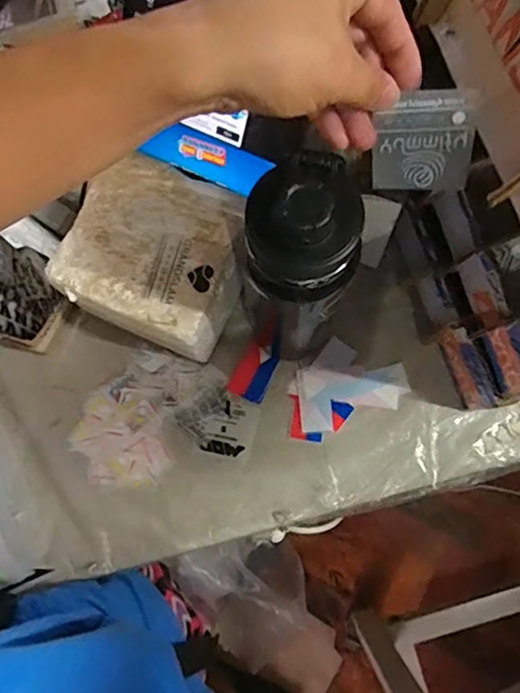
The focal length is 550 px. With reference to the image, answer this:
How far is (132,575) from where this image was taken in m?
0.542

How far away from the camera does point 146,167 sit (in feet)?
1.547

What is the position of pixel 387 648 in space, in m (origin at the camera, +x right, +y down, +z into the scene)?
(0.225, 0.532, 0.976)

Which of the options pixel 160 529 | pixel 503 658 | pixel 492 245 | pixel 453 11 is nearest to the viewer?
pixel 453 11

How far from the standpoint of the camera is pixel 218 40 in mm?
235

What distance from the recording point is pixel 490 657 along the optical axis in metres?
1.084

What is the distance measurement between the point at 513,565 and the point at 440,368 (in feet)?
2.642

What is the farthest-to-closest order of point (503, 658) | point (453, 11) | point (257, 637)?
point (503, 658)
point (257, 637)
point (453, 11)

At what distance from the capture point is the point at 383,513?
1191mm

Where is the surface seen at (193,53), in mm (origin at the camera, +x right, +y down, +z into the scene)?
(-28, -123, 233)

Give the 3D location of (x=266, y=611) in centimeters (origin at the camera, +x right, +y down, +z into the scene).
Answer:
(0.8, 30.6, 64.0)

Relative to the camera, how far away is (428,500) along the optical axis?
118.5cm

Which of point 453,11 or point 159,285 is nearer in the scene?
point 453,11

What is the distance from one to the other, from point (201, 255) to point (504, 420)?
0.329 m

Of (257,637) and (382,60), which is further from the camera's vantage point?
(257,637)

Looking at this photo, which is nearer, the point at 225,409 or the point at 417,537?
the point at 225,409

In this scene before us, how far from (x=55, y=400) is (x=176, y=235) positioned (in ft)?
0.723

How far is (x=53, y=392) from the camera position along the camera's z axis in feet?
1.822

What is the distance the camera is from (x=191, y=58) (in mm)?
234

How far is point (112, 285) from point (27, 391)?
7.21 inches

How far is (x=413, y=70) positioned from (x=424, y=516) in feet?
3.458

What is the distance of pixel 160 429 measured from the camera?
54.3 cm

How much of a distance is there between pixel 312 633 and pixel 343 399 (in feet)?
2.640
